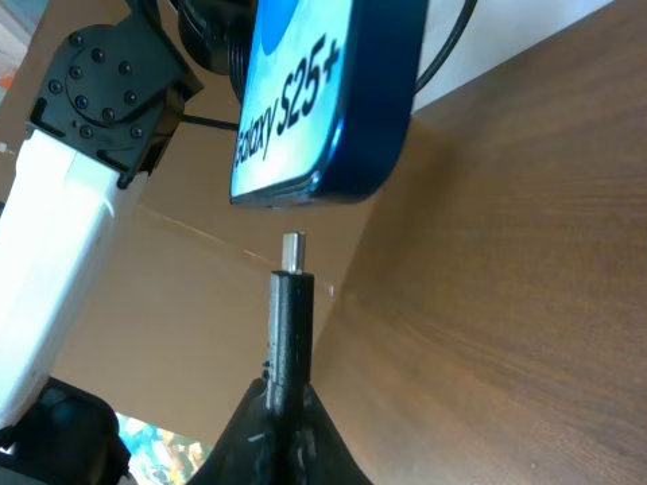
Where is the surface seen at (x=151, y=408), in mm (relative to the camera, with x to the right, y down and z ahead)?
(-336, 326, 830)

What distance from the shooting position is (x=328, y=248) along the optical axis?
36.52 inches

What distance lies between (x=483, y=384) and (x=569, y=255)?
5.67 inches

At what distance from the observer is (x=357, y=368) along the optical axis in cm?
70.2

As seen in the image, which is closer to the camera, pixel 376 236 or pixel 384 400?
pixel 384 400

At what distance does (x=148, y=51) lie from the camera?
21.5 cm

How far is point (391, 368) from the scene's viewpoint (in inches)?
23.95

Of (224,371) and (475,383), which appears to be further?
(224,371)

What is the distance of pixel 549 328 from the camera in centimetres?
39.2

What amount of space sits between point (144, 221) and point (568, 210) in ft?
2.309

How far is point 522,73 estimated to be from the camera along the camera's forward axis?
0.613m

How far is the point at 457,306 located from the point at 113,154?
1.385 ft

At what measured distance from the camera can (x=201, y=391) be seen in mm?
852

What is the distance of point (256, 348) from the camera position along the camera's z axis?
0.882m

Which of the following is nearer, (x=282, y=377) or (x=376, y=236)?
(x=282, y=377)

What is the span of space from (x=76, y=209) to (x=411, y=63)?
0.235 meters

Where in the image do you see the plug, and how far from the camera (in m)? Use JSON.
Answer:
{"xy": [289, 317], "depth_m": 0.083}

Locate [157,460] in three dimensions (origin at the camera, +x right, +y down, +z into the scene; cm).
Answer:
(-75.1, 98.3, 191.2)
